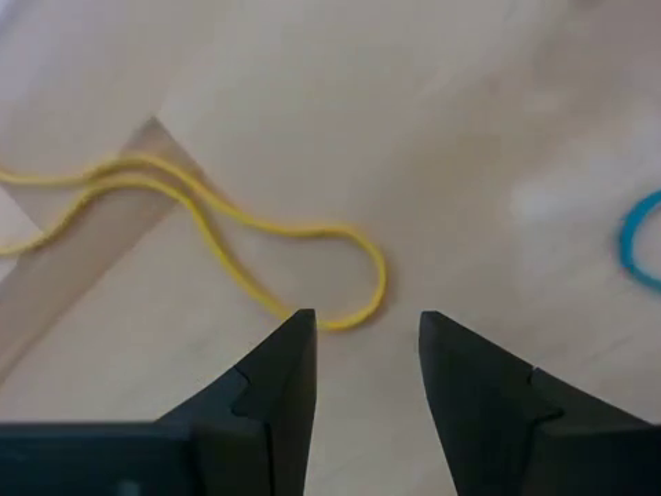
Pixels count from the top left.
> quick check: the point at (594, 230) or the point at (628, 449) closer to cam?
The point at (628, 449)
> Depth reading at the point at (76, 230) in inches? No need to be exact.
5 inches
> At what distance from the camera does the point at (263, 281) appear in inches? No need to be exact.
5 inches
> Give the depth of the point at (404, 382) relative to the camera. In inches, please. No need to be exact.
5 inches
